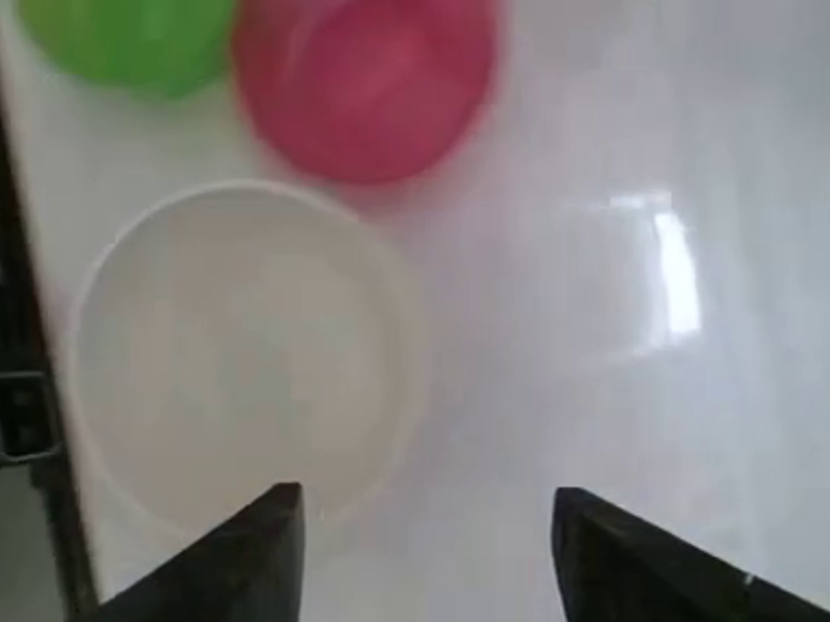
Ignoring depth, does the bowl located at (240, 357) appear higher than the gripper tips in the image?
yes
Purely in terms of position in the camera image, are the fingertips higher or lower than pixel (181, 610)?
higher
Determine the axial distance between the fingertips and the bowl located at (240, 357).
229 millimeters
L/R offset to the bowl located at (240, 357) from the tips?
72 millimeters to the left
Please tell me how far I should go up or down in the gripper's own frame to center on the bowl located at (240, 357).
47 millimeters down
